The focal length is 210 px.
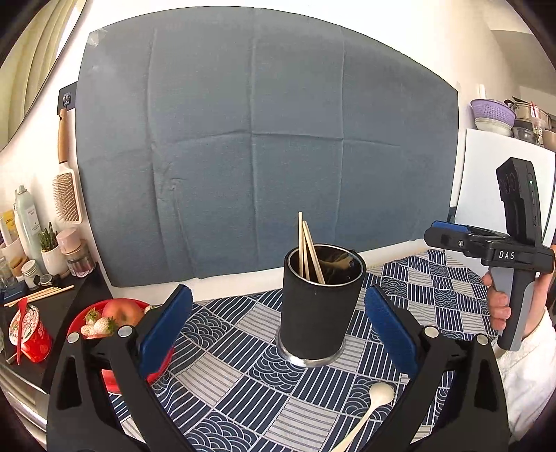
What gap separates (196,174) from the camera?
37.3 centimetres

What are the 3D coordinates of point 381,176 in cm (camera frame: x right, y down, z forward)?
(27.1, -12.9, 49.8)

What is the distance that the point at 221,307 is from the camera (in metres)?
0.381

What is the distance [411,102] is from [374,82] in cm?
15.5

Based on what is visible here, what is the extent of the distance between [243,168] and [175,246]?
0.216 meters

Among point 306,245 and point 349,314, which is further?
point 306,245

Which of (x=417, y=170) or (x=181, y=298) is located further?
(x=417, y=170)

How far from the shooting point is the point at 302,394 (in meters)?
0.226

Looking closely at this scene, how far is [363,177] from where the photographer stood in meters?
0.483

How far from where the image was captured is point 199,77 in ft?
0.995

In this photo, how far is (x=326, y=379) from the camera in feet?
0.811

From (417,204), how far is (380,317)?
0.653 meters

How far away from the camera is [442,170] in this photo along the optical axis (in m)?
0.578

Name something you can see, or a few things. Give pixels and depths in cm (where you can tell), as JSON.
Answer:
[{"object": "black utensil cup", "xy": [321, 306], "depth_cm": 22.9}, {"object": "white spoon", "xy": [371, 407]}, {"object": "black shelf", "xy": [66, 302]}, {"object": "blue cloth", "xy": [263, 138], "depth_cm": 38.4}, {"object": "apple", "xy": [126, 312], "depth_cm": 23.2}, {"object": "blue patterned tablecloth", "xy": [243, 347], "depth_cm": 30.3}]

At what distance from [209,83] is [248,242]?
0.336 m

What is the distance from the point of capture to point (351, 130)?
0.429 metres

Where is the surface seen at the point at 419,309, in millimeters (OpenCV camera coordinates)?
(304, 178, 359)
